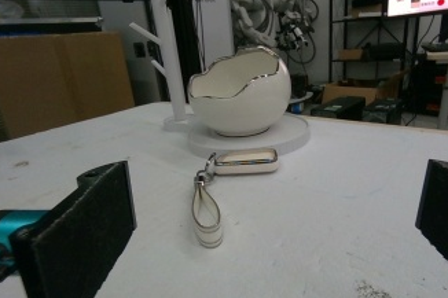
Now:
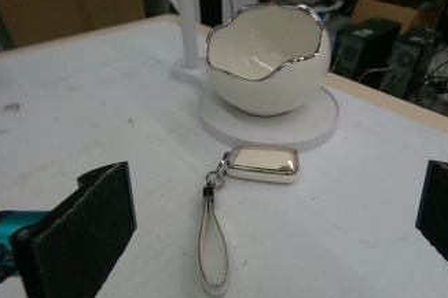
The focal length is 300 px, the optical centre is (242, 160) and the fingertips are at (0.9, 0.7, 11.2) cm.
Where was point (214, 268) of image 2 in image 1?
[207, 216]
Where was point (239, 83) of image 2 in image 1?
[218, 103]
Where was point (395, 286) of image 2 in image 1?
[377, 218]
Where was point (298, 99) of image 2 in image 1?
[270, 115]
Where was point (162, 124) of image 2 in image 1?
[156, 155]
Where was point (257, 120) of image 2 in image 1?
[239, 139]
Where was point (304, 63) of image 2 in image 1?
[268, 80]
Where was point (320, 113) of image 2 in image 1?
[293, 127]
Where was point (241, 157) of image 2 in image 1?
[226, 159]
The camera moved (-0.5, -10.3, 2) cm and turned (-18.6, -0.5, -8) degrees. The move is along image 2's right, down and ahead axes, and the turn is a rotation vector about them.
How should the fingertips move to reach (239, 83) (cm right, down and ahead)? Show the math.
Same point in image 1: (218, 103)
Lens distortion: small
With the camera's turn undone = (218, 103) rotated by (18.6, 0.5, 8) degrees = (234, -12)
Parallax in y = -12 - 83 = -95 px
Pixels from centre = -12 - 160 = -172 px
Depth = (focal length * move down - pixels from centre * move ahead) / parallax = (300 * (-10.3) - (-172) * 2) / (-95) = (-3090 - (-344)) / (-95) = -2746 / (-95) = 28.9 cm
Right of the camera = (x - centre x) * depth / focal length = (239 - 242) * 28.9 / 300 = -0.3 cm
Down from the camera = (y - centre y) * depth / focal length = (83 - 160) * 28.9 / 300 = -7.4 cm
Offset = (right, down, depth) - fingertips = (-0.3, -7.4, 28.9) - (0.9, 0.7, 11.2) = (-1.2, -8.1, 17.7) cm
If I closed now, would that point be between the fingertips? no
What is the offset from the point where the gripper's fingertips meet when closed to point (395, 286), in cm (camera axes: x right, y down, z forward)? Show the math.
Same point in image 1: (377, 218)
Lens distortion: small
With the camera's turn undone = (377, 218) rotated by (18.6, 0.5, 8) degrees = (375, 138)
Parallax in y = 138 - 286 = -148 px
Pixels from centre = 138 - 160 = -22 px
Depth = (focal length * move down - pixels from centre * move ahead) / parallax = (300 * (-10.3) - (-22) * 2) / (-148) = (-3090 - (-44)) / (-148) = -3046 / (-148) = 20.6 cm
Right of the camera ~ 10.6 cm
Down from the camera ~ 8.8 cm
Offset = (right, down, depth) - fingertips = (10.6, 8.8, 20.6) - (0.9, 0.7, 11.2) = (9.7, 8.1, 9.4) cm
If I closed now, would that point be between the fingertips? no
